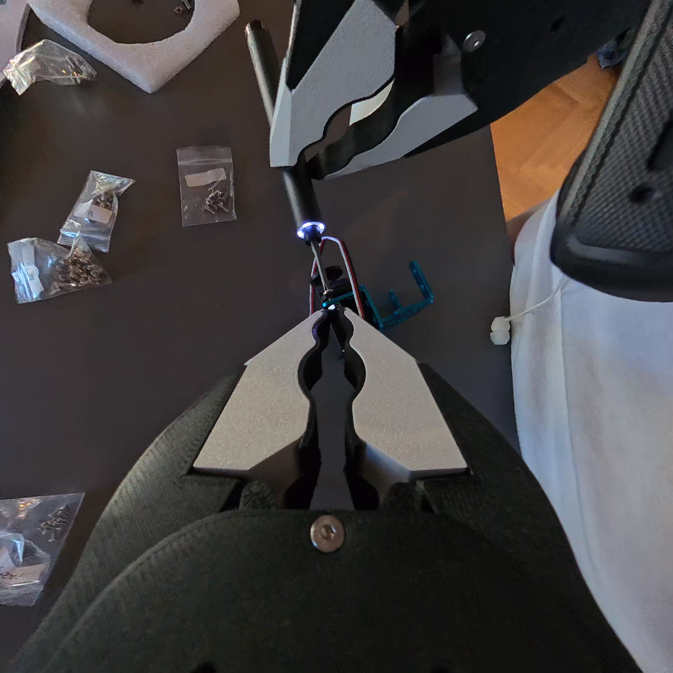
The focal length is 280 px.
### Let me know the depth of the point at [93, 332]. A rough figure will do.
19 centimeters

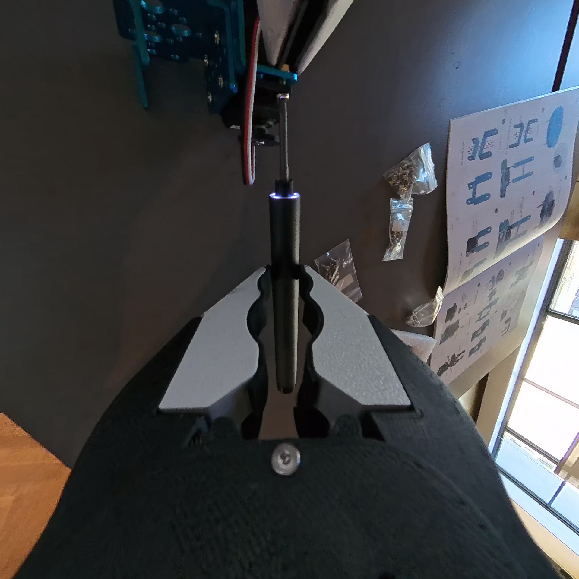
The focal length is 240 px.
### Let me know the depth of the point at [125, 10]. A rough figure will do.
9 centimeters

